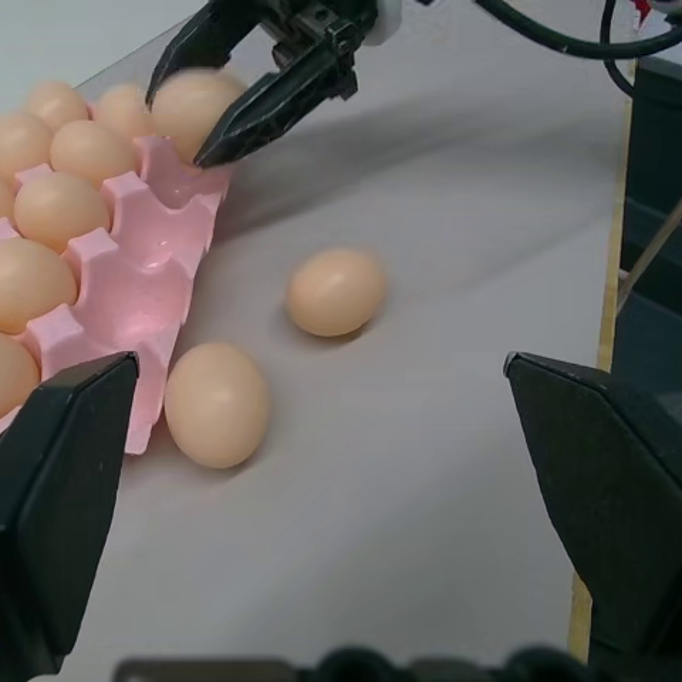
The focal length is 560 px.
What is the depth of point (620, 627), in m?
0.071
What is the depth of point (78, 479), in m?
0.073
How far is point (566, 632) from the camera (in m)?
0.173
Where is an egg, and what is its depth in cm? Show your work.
Pixel: (218, 397)
Edge pixels: (217, 343), (217, 468)
Apparent size = 468 - 343 = 125 px
Real size ≈ 4.5 cm
Depth = focal length * real size / apparent size = 560 * 4.5 / 125 = 20.2 cm
